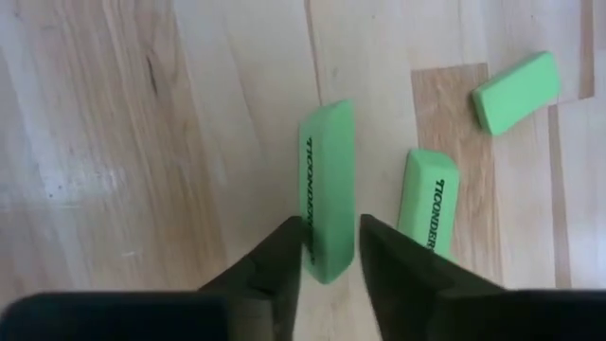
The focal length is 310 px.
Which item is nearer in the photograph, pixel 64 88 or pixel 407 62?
pixel 64 88

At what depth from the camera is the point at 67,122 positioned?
0.279 feet

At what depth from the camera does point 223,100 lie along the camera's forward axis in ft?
0.329

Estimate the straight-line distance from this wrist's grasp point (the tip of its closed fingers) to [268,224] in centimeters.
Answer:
2.3

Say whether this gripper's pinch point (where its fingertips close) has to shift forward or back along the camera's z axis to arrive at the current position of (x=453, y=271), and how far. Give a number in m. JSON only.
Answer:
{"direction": "back", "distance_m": 0.044}

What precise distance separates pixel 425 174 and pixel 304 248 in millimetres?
58

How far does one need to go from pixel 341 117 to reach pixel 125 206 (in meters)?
0.071

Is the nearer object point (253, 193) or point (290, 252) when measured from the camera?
point (290, 252)

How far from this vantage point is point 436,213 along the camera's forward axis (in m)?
0.126

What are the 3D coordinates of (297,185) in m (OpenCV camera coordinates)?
(-0.003, 0.004, 0.112)

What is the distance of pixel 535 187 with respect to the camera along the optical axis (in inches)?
6.49

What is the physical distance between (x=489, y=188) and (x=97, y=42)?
0.557ft

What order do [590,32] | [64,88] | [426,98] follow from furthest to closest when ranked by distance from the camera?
[590,32] > [426,98] > [64,88]

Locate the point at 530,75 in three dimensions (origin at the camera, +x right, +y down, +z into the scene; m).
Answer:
(0.104, -0.045, 0.139)

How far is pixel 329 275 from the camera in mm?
93

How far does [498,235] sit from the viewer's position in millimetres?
157

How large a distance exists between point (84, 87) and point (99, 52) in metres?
0.011

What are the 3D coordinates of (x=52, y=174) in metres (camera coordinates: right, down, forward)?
(-0.071, 0.000, 0.085)

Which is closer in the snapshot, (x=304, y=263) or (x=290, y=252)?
(x=290, y=252)

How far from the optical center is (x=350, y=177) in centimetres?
9.5

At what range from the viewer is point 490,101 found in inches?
5.20

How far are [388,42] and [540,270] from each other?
156mm

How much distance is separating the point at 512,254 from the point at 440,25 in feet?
0.405

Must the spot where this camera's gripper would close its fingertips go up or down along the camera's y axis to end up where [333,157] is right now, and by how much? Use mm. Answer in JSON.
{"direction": "up", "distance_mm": 24}

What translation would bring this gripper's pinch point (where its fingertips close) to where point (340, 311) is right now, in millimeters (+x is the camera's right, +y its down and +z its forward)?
(4, 37, 15)

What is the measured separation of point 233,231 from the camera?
105 millimetres

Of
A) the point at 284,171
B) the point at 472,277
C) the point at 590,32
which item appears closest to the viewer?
the point at 472,277
